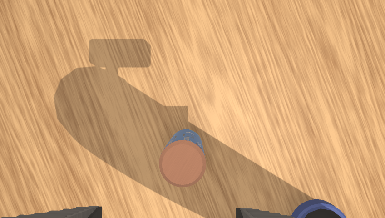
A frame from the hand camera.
Q: So how far away from us is the can near x=182, y=159 in this picture? (Unit: meters)
A: 0.269
Q: Which object has the greater depth, the spot at x=15, y=121 or the spot at x=188, y=150?
A: spot at x=15, y=121
Q: Estimate the distance between the camera and the spot at x=321, y=65. (Unit: meters)
A: 0.400
Q: Find the real distance, not the image one, between the can near x=182, y=159 and the spot at x=279, y=193. (Unit: meters)
A: 0.221
